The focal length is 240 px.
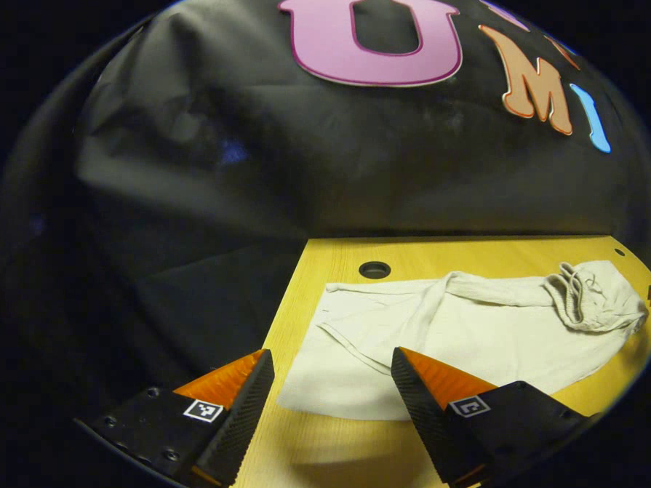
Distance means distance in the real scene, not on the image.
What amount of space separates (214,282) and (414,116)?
555 millimetres

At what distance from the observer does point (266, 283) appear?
520 millimetres

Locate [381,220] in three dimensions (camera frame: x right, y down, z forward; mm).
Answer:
(111, -53, 451)

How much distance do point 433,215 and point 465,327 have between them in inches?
10.92

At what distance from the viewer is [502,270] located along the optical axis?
1.092ft

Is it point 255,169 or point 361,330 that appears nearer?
point 361,330

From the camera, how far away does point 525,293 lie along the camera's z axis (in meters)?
0.25

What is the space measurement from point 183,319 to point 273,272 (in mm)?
278

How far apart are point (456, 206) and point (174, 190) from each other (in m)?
0.55

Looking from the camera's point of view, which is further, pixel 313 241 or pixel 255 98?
pixel 313 241

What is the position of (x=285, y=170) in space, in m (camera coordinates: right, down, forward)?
(-0.070, -0.146, 0.384)

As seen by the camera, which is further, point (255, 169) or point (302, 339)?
point (255, 169)

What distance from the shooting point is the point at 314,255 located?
0.45m

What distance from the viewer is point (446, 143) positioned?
1.100ft

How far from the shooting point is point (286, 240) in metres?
0.48

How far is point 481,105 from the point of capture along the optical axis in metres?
0.28

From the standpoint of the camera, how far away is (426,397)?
0.247 feet

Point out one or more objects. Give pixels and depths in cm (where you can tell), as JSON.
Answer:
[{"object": "trousers", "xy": [470, 335], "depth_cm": 20.9}, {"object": "waistband", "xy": [582, 295]}]
